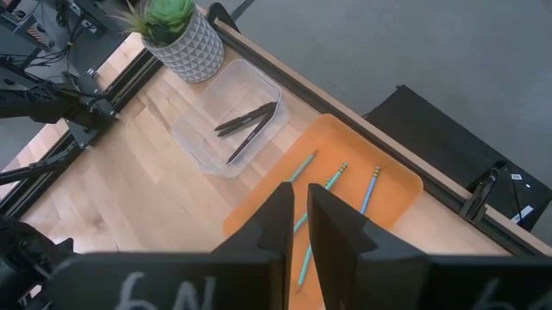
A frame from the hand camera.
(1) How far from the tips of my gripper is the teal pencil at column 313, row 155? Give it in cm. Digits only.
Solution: 38.5
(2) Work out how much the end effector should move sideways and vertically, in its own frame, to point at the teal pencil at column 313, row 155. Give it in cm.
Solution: 5.6 right / 12.0 down
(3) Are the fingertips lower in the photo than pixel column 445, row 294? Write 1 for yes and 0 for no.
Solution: 0
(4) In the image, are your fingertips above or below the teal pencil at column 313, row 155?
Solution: below
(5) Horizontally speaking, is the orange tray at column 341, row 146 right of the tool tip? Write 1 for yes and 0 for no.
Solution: 1
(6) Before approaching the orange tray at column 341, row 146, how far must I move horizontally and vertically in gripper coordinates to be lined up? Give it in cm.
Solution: 10.3 right / 10.0 down
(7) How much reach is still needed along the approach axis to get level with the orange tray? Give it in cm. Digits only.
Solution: 35.2
